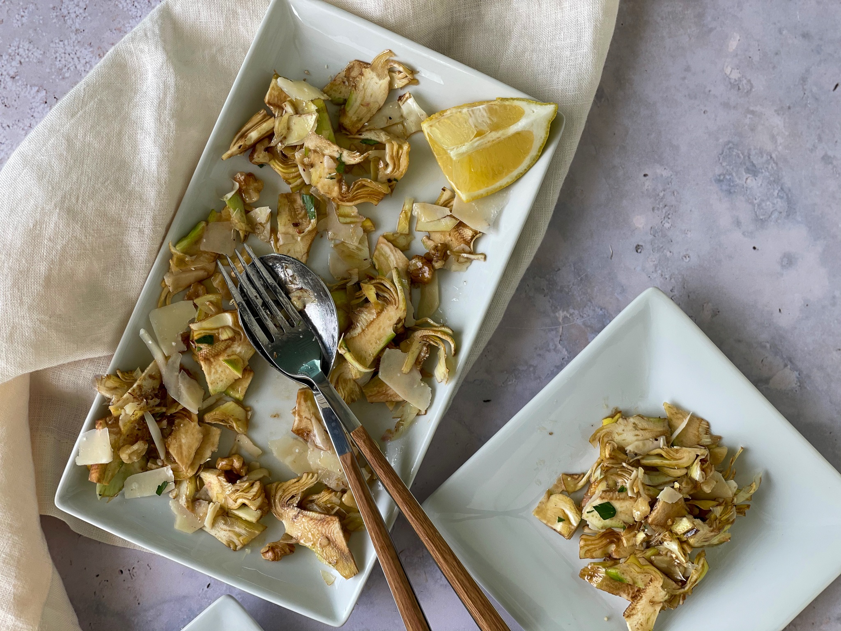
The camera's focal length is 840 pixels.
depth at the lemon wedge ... 38 cm
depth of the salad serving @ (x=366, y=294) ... 40 cm
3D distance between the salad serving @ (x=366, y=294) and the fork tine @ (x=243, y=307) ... 6 cm
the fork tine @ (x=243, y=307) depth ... 39 cm
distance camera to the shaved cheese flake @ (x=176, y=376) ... 40 cm
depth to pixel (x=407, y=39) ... 39 cm
